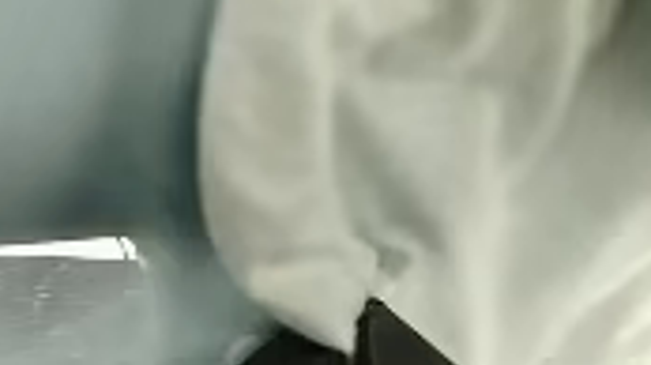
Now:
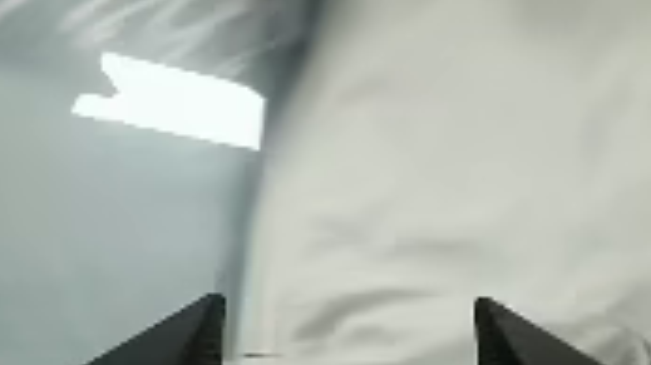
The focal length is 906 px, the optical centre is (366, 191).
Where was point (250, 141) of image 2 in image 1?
out of view
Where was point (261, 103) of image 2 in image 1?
out of view
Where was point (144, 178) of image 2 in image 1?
out of view
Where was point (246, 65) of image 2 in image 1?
out of view
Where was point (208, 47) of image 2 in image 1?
out of view
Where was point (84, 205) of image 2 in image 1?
out of view
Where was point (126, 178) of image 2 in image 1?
out of view
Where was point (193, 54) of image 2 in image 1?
out of view
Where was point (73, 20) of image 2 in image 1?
out of view
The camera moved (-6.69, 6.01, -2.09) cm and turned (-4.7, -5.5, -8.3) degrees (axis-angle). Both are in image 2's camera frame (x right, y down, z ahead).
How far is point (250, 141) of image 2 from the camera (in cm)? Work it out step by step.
In image 1: out of view, so can't triangulate
Depth ≈ 19.9 cm
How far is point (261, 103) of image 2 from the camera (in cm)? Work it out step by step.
In image 1: out of view, so can't triangulate
Depth ≈ 19.2 cm
